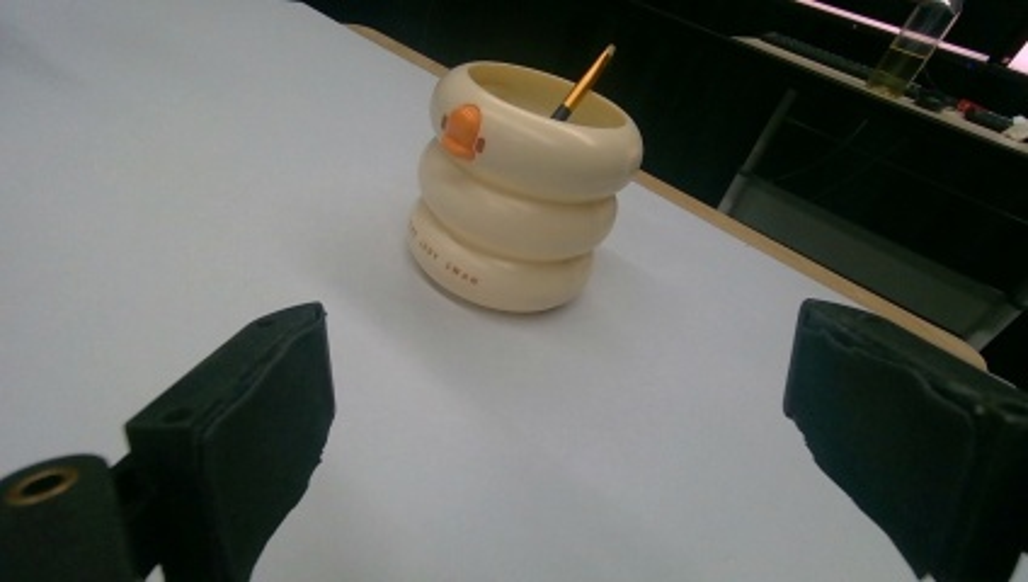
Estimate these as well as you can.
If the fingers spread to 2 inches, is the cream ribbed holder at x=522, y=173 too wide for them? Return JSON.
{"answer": true}
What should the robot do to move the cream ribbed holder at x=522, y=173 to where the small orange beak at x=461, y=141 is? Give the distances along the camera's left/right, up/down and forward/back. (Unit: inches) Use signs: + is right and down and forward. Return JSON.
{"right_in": -1, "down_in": -1, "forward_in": 0}
